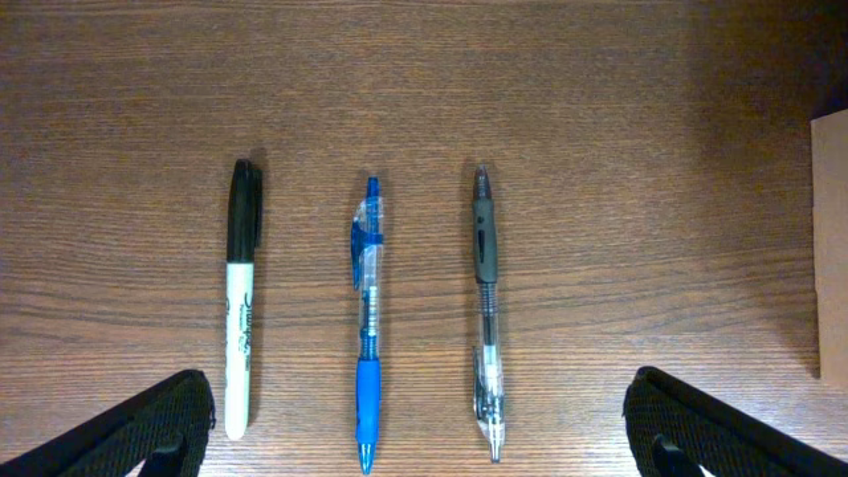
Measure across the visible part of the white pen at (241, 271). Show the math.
True size ≈ 13.5 cm
Edges: (233, 439), (247, 161)
Apparent size = √((247 − 233)² + (439 − 161)²) = 278 px
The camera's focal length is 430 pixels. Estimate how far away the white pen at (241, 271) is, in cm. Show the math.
Depth = focal length × true size / apparent size = 430 × 13.5 / 278 = 20.9 cm
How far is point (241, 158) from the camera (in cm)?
21.8
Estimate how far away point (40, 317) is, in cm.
21.6
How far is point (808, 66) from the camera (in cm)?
21.8
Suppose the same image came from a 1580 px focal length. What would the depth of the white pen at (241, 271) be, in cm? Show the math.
Depth = focal length × true size / apparent size = 1580 × 13.5 / 278 = 76.7 cm
